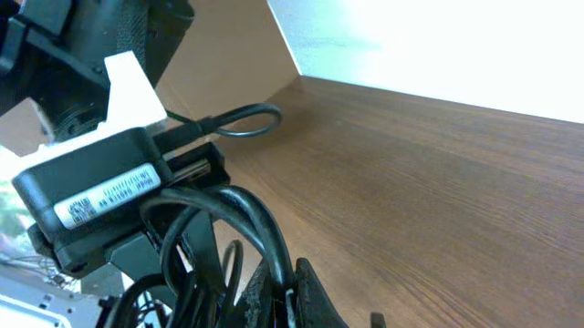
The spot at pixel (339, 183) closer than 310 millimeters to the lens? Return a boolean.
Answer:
false
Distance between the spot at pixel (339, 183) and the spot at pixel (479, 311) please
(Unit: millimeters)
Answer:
about 323 millimeters
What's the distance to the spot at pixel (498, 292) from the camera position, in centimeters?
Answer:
about 37.3 centimeters
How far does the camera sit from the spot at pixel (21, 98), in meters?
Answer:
about 0.183 meters
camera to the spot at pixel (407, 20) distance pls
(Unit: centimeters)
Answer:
about 62.0 centimeters
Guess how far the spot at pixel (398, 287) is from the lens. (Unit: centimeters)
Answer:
about 42.6 centimeters
